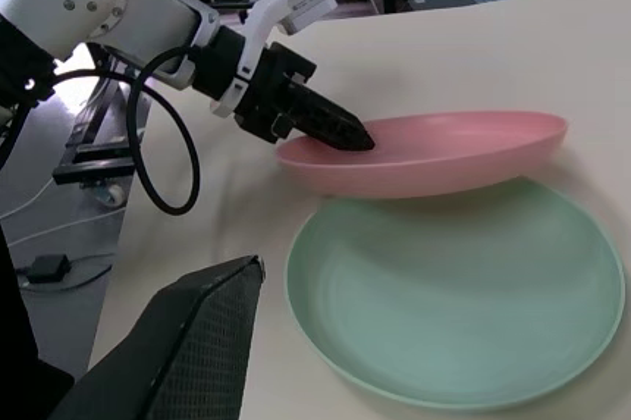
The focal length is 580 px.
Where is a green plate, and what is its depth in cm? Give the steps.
Pixel: (465, 301)
Edge pixels: (297, 317), (622, 281)
Apparent span = √((622 - 297)² + (317 - 281)²) = 327 px
Physical span ≈ 17.7 cm
Depth = focal length × physical span / apparent span = 580 × 17.7 / 327 = 31.4 cm
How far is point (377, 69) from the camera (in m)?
0.539
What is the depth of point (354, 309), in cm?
32.4
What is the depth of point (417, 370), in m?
0.291
